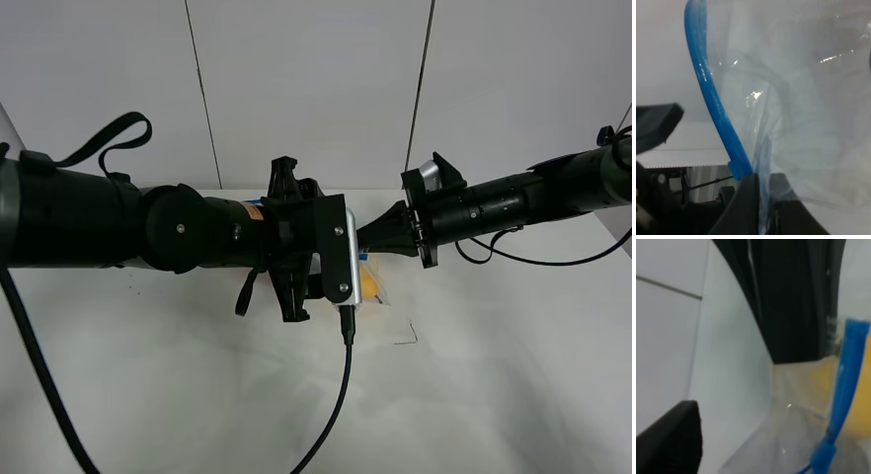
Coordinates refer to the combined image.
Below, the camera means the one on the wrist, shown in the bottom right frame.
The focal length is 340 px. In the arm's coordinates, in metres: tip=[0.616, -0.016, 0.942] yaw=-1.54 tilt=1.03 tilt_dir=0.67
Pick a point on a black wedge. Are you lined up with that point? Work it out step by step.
Black wedge: pixel (797, 287)
Going straight down, the gripper lands at: (843, 429)
Offset right in the image: about 0.009 m, ignoring height (the point only appears left of the landing spot because of the viewpoint)
Offset up in the image: about 0.048 m
Image right, in the arm's axes = (cos(yaw), sin(yaw)) = (cos(-1.54), sin(-1.54)) = (0.031, -1.000)
Image up, in the arm's axes = (-sin(yaw), cos(yaw)) = (1.000, 0.031)
Move = offset right * image right + offset up * image up = 0.009 * (0.031, -1.000) + 0.048 * (1.000, 0.031) = (0.048, -0.008) m
Target = tip + move = (0.616, -0.016) + (0.048, -0.008) = (0.664, -0.024) m
Length of the move = sqrt(0.048^2 + (-0.008)^2) = 0.049 m
Lined up (within 0.02 m)? 0.049 >= 0.02, so no
